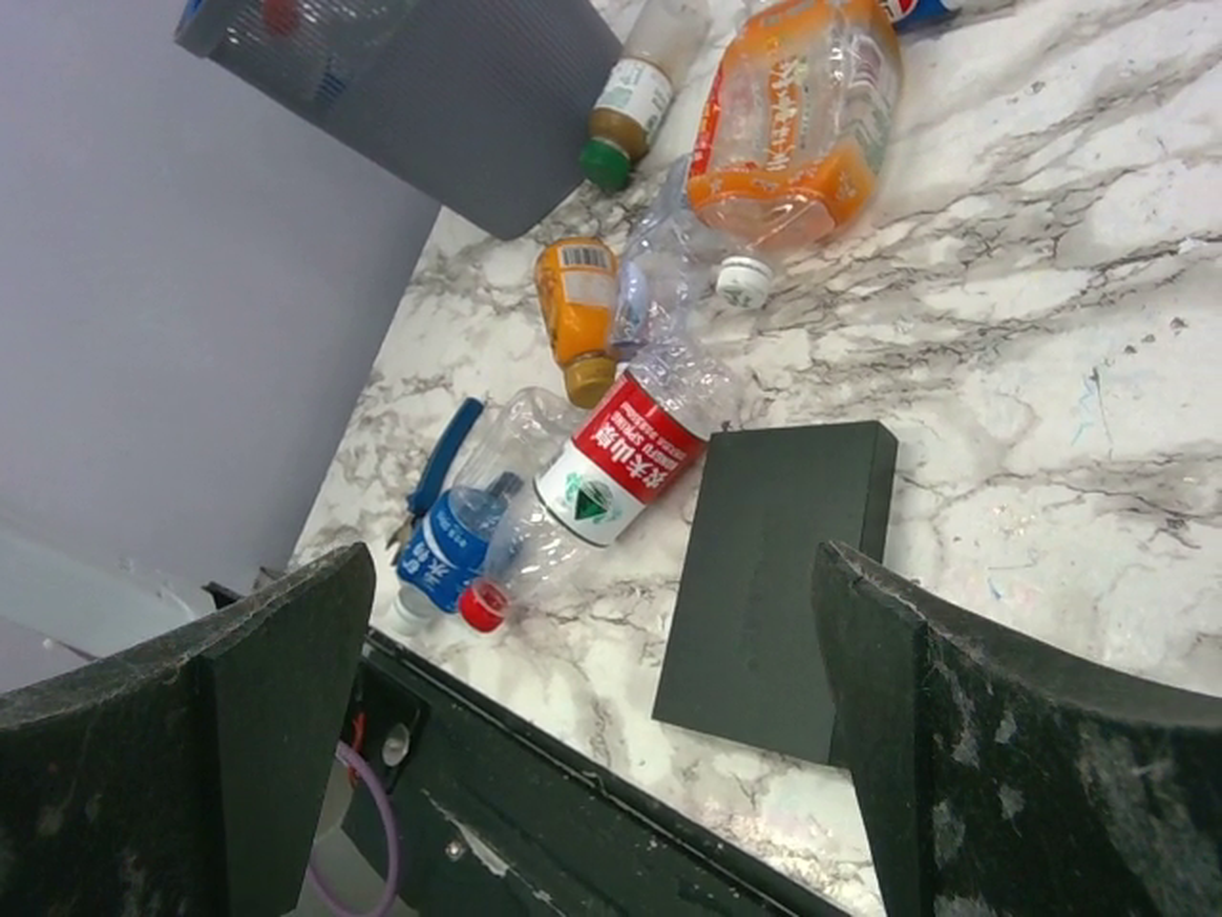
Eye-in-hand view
> If this shot were printed on clear film and looked at from the back, would the red cap at (482, 602) appear on the right or left of the bottle at (669, 33)?
Right.
> Does nudging the red cap at (482, 602) toward the right edge of the picture mean closing in on the bottle at (669, 33) sideways?
Yes.
